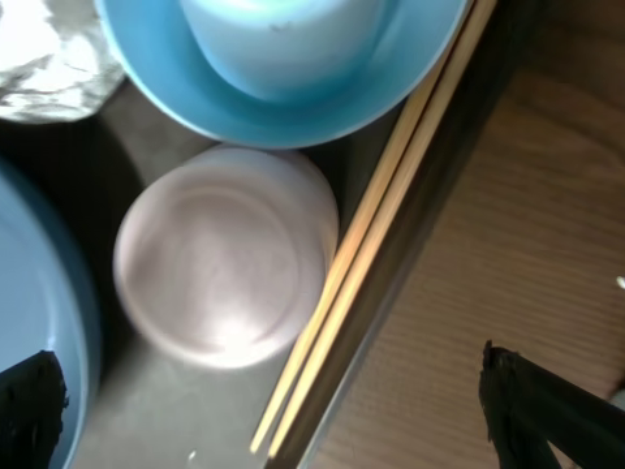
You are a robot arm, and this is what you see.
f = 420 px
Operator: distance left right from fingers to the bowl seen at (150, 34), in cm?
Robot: left by 4.1 cm
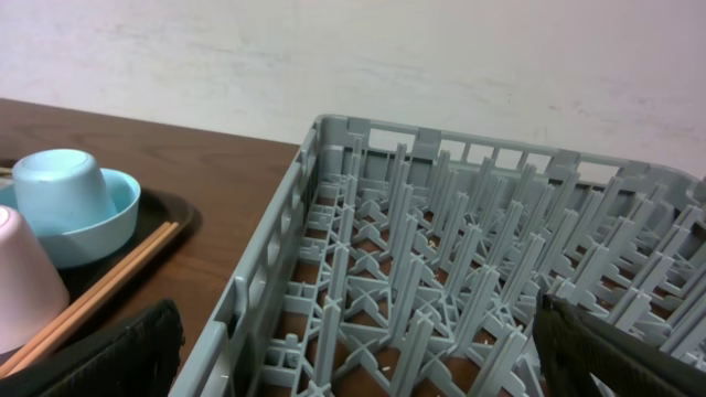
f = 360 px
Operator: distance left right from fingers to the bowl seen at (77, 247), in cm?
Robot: left by 23.0 cm
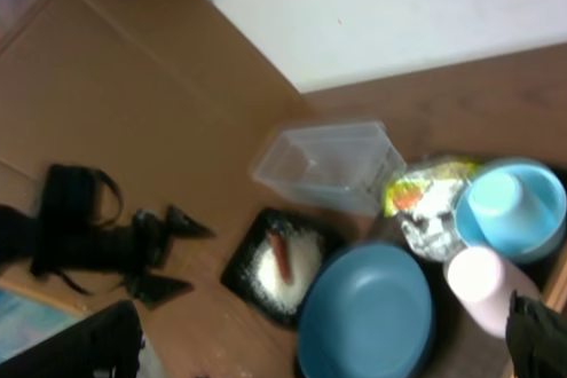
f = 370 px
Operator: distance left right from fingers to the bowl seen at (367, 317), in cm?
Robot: right by 6.8 cm
